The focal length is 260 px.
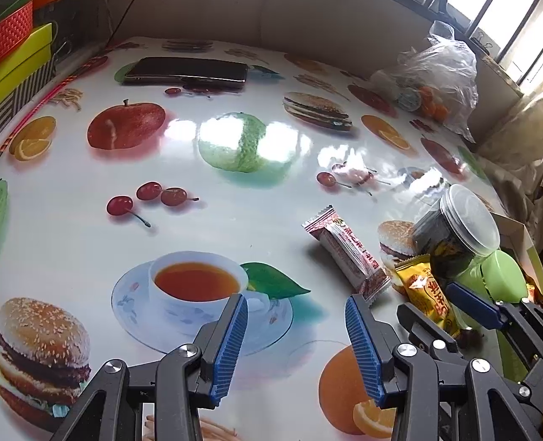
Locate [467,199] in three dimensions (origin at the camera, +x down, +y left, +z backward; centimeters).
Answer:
(-2.1, -16.8, -17.8)

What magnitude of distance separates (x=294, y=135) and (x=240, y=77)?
121mm

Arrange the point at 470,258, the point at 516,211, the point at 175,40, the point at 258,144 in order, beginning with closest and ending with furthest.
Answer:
the point at 470,258 < the point at 258,144 < the point at 175,40 < the point at 516,211

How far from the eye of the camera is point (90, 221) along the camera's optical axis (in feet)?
0.50

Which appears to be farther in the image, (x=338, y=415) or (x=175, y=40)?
(x=175, y=40)

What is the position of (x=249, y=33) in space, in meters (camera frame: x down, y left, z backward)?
(-0.369, 0.052, -0.416)

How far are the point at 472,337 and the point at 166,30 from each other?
65.1 centimetres

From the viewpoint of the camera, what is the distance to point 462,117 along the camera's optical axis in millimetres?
368

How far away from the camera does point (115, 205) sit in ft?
0.54

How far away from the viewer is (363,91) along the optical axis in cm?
40.7

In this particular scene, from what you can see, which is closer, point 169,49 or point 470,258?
point 470,258

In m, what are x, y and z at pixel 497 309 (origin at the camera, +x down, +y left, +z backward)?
(0.059, -0.154, -0.120)

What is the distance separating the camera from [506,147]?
51.8cm

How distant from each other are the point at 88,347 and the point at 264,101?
29.3cm

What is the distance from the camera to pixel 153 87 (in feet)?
0.86

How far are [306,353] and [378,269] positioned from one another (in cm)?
7.5

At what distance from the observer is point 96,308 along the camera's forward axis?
12.3 centimetres

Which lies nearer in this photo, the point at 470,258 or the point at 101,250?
the point at 101,250

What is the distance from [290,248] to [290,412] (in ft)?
0.35

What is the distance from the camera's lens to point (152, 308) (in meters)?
0.13

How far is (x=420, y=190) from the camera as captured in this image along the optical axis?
0.878ft

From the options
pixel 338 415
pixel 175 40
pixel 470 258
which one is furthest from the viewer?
pixel 175 40

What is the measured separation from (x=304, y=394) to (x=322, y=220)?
117 mm
